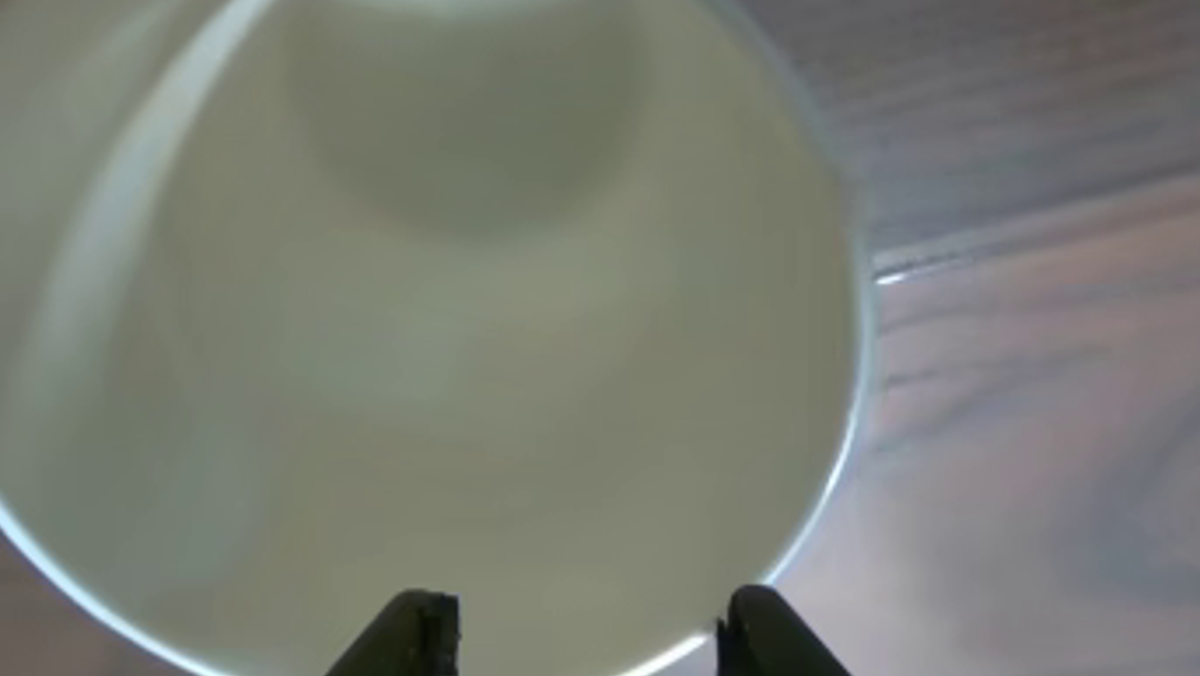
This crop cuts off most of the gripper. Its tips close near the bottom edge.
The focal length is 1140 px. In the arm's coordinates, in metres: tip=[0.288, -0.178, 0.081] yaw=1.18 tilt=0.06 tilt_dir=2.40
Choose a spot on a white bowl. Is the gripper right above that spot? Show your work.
White bowl: at (386, 264)
Spot straight below the gripper: (546, 255)
Offset right in the picture ≈ -0.024 m
Offset up in the picture ≈ -0.001 m
Picture right, in the arm's axes = (cos(yaw), sin(yaw)) = (cos(1.18), sin(1.18)) = (0.381, 0.925)
Picture up, in the arm's axes = (-sin(yaw), cos(yaw)) = (-0.925, 0.381)
Move = offset right * picture right + offset up * picture up = -0.024 * (0.381, 0.925) + (-0.001) * (-0.925, 0.381) = (-0.008, -0.023) m
New position = tip + move = (0.288, -0.178) + (-0.008, -0.023) = (0.280, -0.201) m
Length of the move = sqrt((-0.008)^2 + (-0.023)^2) = 0.024 m
Lined up (within 0.02 m)? 0.024 >= 0.02, so no
